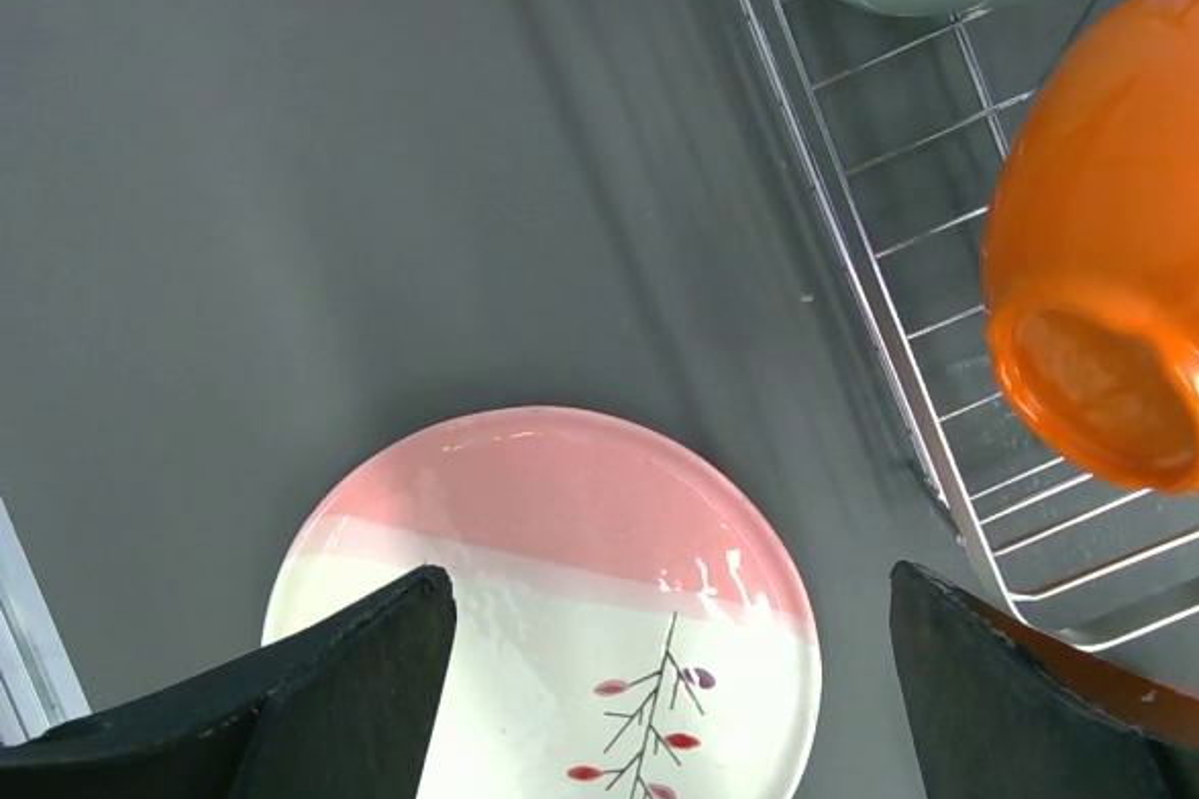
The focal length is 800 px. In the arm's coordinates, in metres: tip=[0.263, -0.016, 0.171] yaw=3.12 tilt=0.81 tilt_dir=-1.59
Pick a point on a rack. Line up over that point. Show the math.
Rack: pixel (904, 113)
Going straight down, the gripper lands at: (672, 511)
Gap right in the image ~ 0.084 m
Gap up in the image ~ 0.145 m
Image right, in the arm's axes = (cos(yaw), sin(yaw)) = (cos(3.12), sin(3.12)) = (-1.000, 0.022)
Image up, in the arm's axes = (-sin(yaw), cos(yaw)) = (-0.022, -1.000)
Move = gap right * image right + gap up * image up = 0.084 * (-1.000, 0.022) + 0.145 * (-0.022, -1.000) = (-0.087, -0.143) m
Goal = tip + move = (0.263, -0.016) + (-0.087, -0.143) = (0.176, -0.159) m
Length of the move = sqrt((-0.087)**2 + (-0.143)**2) = 0.167 m
Lined up already (within 0.02 m)? 0.167 >= 0.02, so no
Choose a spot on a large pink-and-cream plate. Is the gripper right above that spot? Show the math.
Large pink-and-cream plate: pixel (627, 720)
Going straight down, the gripper lands at: (672, 511)
Gap right in the image ~ -0.017 m
Gap up in the image ~ -0.080 m
Image right, in the arm's axes = (cos(yaw), sin(yaw)) = (cos(3.12), sin(3.12)) = (-1.000, 0.022)
Image up, in the arm's axes = (-sin(yaw), cos(yaw)) = (-0.022, -1.000)
Move = gap right * image right + gap up * image up = -0.017 * (-1.000, 0.022) + (-0.080) * (-0.022, -1.000) = (0.019, 0.080) m
Goal = tip + move = (0.263, -0.016) + (0.019, 0.080) = (0.282, 0.064) m
Length of the move = sqrt(0.019**2 + 0.080**2) = 0.082 m
Lined up (within 0.02 m)? 0.082 >= 0.02, so no
